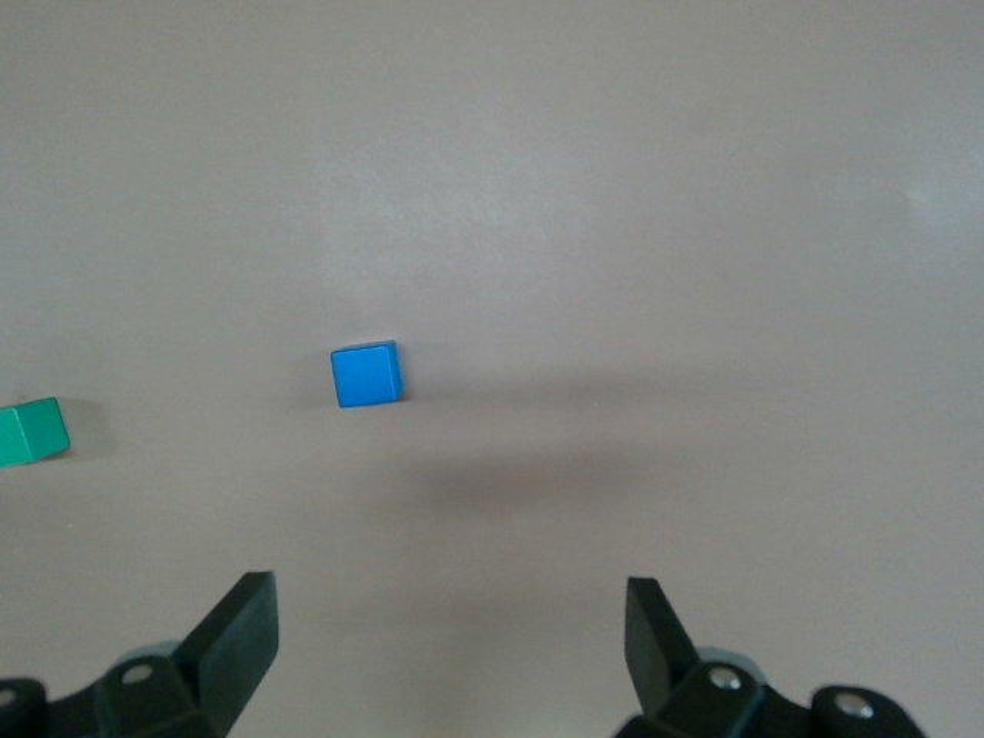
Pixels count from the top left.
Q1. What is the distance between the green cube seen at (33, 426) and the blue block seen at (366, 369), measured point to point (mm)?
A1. 302

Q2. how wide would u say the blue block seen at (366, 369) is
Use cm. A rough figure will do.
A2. 5

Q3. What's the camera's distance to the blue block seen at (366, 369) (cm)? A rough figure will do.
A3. 51

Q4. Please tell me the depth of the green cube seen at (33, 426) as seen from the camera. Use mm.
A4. 519

